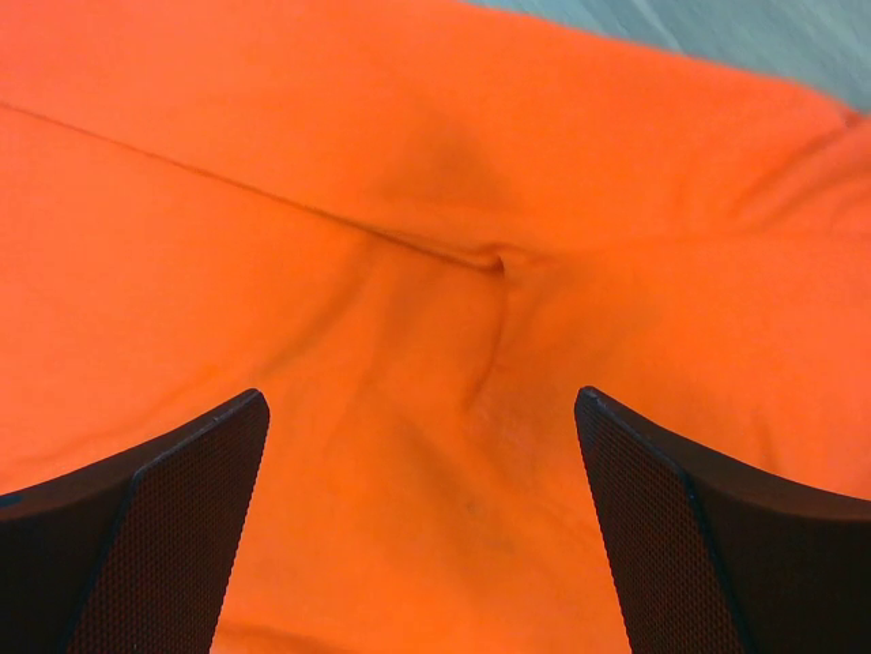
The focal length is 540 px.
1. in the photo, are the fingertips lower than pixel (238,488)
no
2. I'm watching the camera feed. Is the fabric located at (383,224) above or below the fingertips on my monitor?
above
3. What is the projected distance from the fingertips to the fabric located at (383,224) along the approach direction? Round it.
10 centimeters
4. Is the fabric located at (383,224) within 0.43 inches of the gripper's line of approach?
no
